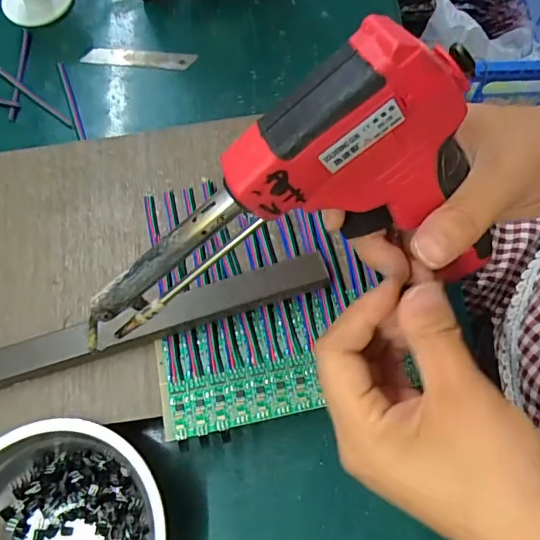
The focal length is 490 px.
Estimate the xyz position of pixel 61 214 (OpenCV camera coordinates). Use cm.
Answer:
(-14.3, -3.8, 33.3)

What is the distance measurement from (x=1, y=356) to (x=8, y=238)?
0.279 ft

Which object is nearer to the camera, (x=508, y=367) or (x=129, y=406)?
(x=129, y=406)

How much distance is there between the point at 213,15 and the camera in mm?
444

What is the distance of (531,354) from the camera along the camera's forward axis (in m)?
0.35

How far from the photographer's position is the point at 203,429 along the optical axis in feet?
0.91

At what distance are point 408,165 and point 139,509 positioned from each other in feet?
0.81

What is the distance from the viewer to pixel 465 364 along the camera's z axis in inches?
7.48

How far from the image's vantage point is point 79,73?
0.42 m

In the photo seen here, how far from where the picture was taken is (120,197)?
337mm

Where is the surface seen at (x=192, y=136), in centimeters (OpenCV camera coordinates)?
(-5.6, -9.7, 35.2)

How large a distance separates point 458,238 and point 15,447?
265 millimetres

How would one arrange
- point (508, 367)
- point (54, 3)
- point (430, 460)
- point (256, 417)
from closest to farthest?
point (430, 460) < point (256, 417) < point (508, 367) < point (54, 3)

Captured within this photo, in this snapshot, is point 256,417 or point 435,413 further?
point 256,417

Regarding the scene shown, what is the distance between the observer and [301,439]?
305 mm

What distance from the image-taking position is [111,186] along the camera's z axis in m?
0.34

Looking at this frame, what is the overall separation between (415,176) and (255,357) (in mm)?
147

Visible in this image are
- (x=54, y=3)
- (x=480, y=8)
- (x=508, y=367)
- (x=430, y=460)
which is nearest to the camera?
(x=430, y=460)

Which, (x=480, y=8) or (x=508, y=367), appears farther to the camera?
(x=480, y=8)

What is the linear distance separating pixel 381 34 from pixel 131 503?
0.28m

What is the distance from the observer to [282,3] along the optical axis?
44.0 centimetres

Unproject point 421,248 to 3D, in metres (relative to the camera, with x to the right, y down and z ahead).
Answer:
(0.065, -0.009, 0.208)

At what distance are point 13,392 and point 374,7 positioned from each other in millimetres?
444
